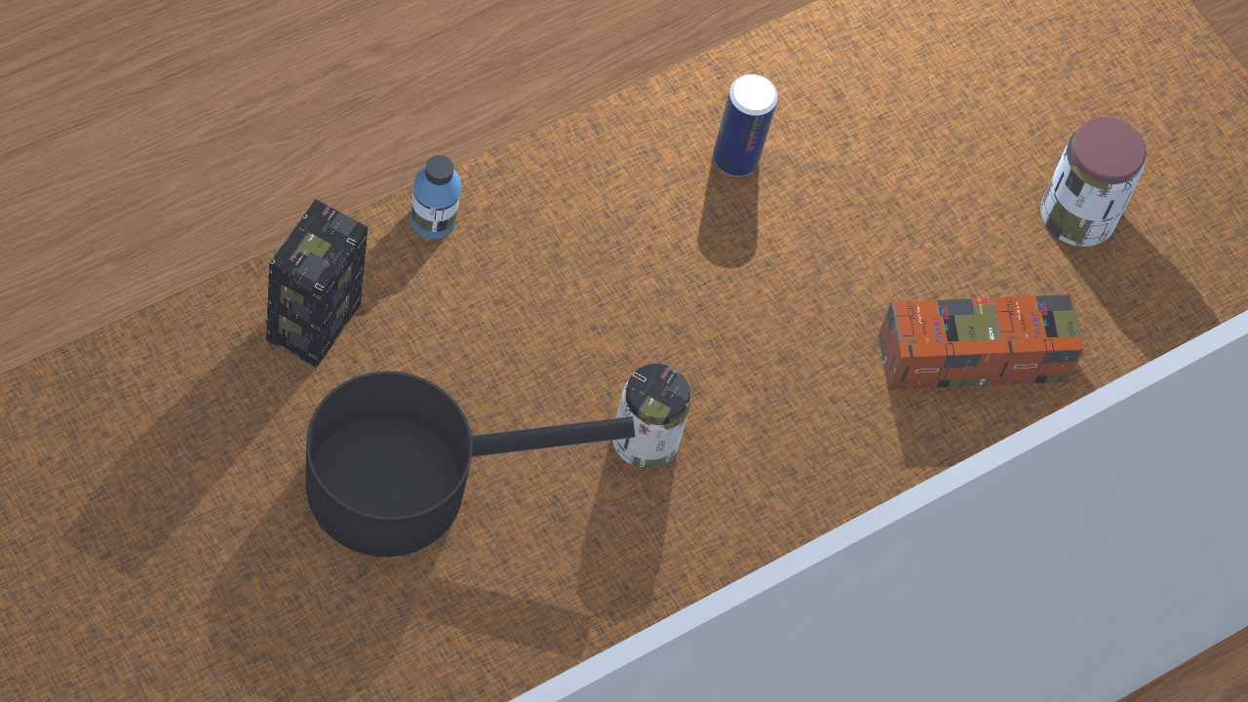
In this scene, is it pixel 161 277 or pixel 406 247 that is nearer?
pixel 406 247

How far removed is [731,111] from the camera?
344.3 centimetres

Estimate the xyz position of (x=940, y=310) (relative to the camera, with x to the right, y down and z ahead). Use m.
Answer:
(0.341, -0.044, 3.402)

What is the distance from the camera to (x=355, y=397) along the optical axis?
3286mm

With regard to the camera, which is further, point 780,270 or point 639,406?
point 780,270

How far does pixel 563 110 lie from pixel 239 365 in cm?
114.5

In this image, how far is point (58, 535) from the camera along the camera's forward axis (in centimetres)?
323.2

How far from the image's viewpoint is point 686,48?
4.468 m

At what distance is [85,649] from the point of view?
3176mm

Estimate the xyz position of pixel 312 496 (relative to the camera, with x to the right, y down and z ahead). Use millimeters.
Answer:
(-320, 150, 3244)

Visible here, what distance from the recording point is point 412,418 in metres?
3.334

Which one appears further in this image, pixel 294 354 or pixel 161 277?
pixel 161 277

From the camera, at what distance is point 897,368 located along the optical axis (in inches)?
133.37

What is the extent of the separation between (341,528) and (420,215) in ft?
1.266

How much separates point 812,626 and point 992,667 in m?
0.604

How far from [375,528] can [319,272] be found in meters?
0.269

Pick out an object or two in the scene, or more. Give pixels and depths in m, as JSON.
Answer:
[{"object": "can", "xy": [745, 125], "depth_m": 3.446}]

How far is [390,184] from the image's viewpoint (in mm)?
4301
